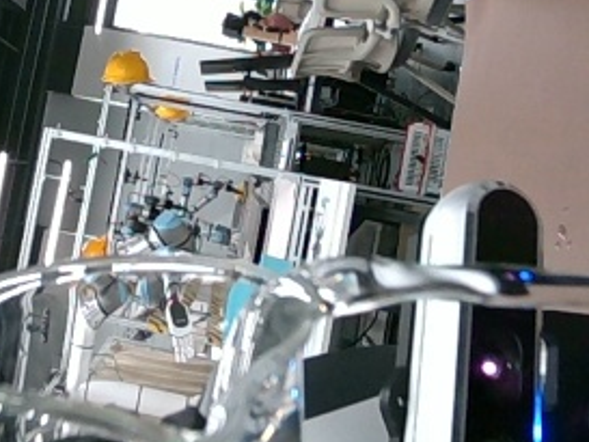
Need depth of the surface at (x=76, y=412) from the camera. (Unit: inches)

About 4 inches.

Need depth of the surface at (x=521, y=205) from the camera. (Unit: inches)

About 10 inches.

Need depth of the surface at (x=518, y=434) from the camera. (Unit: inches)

About 9 inches.

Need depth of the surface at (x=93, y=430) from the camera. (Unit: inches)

About 4 inches.

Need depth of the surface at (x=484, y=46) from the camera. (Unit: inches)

About 46 inches.

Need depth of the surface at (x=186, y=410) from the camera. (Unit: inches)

About 5 inches.

